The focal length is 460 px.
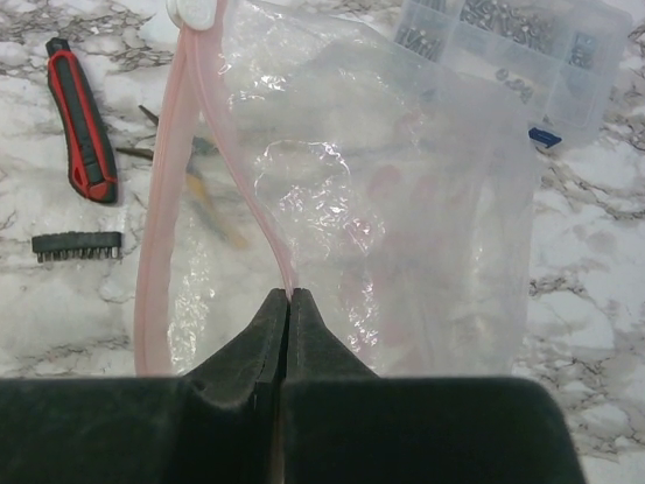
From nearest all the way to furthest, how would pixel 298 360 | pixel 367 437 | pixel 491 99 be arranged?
pixel 367 437 < pixel 298 360 < pixel 491 99

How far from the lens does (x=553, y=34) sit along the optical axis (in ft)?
1.360

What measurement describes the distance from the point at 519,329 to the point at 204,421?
43.8 centimetres

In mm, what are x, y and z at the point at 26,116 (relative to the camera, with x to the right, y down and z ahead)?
(-275, -117, 413)

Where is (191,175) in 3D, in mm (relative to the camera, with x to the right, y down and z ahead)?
(-120, -61, 416)

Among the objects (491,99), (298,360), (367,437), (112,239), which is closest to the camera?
(367,437)

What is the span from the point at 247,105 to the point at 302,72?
6.1 centimetres

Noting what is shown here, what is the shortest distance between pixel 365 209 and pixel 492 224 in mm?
123

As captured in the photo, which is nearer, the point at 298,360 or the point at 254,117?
the point at 298,360

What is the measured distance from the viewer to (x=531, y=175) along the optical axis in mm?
442

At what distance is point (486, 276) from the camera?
43.5 centimetres

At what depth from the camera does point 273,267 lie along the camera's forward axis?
1.369 feet

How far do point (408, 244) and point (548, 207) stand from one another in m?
0.141

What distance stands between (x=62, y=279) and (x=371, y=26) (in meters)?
0.373

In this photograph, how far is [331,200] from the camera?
42.7 centimetres

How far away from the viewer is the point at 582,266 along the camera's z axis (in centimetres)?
43.8

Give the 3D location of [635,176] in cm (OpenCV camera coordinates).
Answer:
(30.6, -6.4, 45.1)

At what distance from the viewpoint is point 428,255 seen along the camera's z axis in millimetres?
432

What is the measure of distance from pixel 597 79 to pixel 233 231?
355 millimetres

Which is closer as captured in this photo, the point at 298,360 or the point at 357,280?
the point at 298,360

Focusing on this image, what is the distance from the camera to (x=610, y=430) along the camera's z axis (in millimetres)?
426

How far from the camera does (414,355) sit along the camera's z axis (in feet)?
1.379

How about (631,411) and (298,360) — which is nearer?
(298,360)
